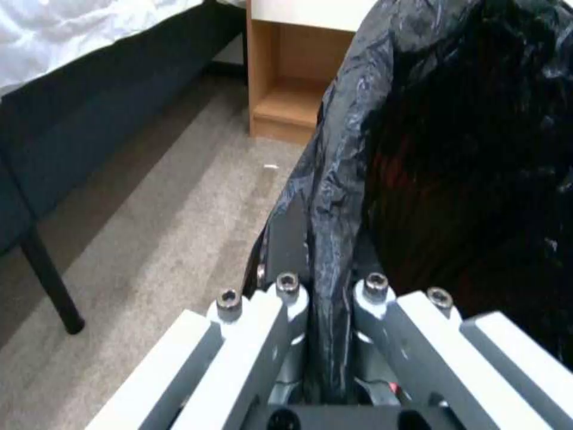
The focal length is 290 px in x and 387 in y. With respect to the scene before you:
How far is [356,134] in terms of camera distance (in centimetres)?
10.5

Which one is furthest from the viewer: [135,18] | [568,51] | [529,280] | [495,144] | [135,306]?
[135,306]

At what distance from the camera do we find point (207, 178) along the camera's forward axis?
0.831 metres

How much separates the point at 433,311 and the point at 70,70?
1.731 ft

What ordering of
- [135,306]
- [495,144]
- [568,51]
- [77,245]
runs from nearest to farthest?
[568,51], [495,144], [135,306], [77,245]

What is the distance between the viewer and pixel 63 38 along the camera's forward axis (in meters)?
0.353

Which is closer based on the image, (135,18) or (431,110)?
(431,110)

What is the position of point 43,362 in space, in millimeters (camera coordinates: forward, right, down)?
(485, -408, 187)

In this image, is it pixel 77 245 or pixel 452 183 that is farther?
pixel 77 245

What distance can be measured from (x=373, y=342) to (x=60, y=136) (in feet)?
1.669

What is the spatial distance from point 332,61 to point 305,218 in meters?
1.100

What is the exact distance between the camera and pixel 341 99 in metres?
0.114

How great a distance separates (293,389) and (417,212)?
13.4 cm

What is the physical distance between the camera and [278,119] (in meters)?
0.946

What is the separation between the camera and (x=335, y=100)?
118 mm

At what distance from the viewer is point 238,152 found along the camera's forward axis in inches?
36.36

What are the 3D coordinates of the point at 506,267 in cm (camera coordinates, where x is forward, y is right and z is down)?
(20.7, 15.9, 2.8)

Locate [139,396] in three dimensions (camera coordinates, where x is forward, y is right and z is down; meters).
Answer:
(0.063, -0.032, 0.030)

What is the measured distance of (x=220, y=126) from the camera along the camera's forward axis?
1025 millimetres

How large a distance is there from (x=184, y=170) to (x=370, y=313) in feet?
2.746

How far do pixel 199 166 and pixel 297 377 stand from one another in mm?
828

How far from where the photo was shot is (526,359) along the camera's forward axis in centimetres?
6.6

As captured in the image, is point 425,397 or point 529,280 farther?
point 529,280
